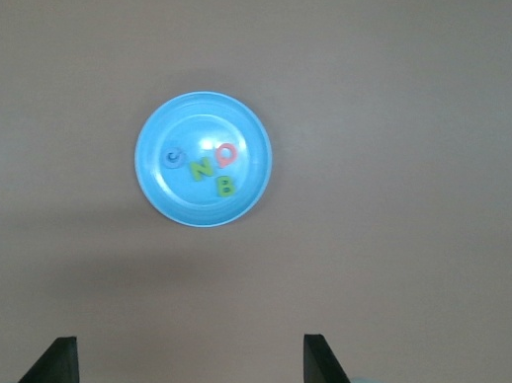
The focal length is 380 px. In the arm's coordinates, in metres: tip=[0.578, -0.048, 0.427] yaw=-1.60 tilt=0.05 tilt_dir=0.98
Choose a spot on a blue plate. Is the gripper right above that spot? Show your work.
Blue plate: at (204, 157)
Spot straight below the gripper: (217, 218)
Gap right in the image ≈ -0.021 m
Gap up in the image ≈ 0.091 m
Image right, in the arm's axes = (cos(yaw), sin(yaw)) = (cos(-1.60), sin(-1.60)) = (-0.029, -1.000)
Image up, in the arm's axes = (-sin(yaw), cos(yaw)) = (1.000, -0.029)
Move = gap right · image right + gap up · image up = -0.021 · (-0.029, -1.000) + 0.091 · (1.000, -0.029) = (0.092, 0.018) m
Goal = tip + move = (0.578, -0.048) + (0.092, 0.018) = (0.670, -0.030) m
Distance to move = √(0.092² + 0.018²) = 0.094 m
Lined up (within 0.02 m)? 0.094 ≥ 0.02, so no
